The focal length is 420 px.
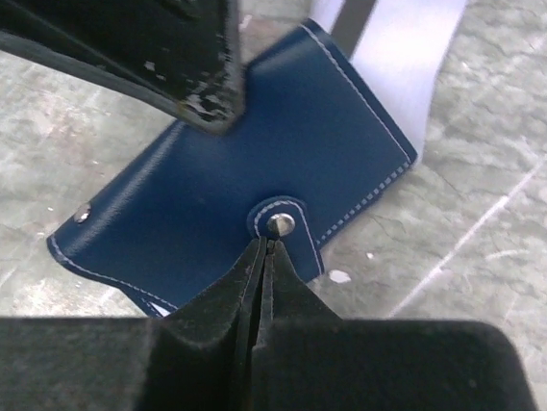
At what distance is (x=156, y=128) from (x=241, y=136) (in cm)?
6.4

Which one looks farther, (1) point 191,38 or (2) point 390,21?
(2) point 390,21

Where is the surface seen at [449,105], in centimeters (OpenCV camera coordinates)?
(7.7, -4.4, 18.0)

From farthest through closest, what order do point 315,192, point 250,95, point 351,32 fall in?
point 351,32, point 315,192, point 250,95

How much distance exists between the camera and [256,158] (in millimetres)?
131

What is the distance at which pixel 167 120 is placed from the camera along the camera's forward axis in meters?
0.18

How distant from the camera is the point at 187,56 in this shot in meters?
0.10

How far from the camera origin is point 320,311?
8.5cm

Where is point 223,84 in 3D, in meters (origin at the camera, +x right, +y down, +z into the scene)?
(-0.013, -0.032, 0.109)

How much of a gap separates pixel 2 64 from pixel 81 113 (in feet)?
0.13

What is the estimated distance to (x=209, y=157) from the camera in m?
0.13

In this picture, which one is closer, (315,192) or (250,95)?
(250,95)

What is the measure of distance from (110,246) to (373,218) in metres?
0.10

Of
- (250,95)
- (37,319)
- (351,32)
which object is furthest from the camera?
(351,32)

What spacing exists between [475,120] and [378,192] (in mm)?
68

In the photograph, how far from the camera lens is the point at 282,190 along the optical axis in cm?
13.9

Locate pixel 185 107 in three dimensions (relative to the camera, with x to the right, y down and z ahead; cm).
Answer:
(-2.3, -2.6, 10.9)

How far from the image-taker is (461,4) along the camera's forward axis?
0.17 m

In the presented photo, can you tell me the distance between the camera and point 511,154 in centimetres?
17.9

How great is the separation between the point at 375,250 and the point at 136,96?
11.5 centimetres

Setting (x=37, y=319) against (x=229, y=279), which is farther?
(x=229, y=279)

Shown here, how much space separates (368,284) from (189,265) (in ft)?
0.25

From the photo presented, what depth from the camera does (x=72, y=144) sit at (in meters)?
0.17
